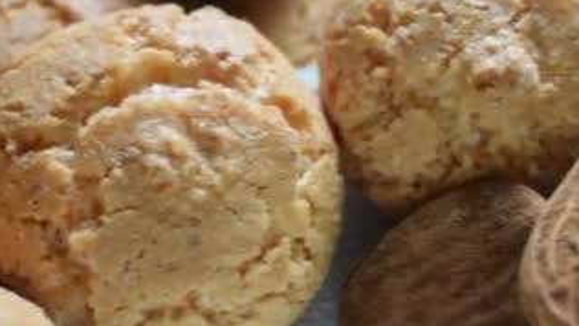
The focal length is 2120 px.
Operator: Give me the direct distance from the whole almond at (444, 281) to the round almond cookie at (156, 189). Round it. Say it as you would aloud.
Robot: three centimetres
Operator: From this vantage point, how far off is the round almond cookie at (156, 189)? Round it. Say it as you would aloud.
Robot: twenty-two centimetres
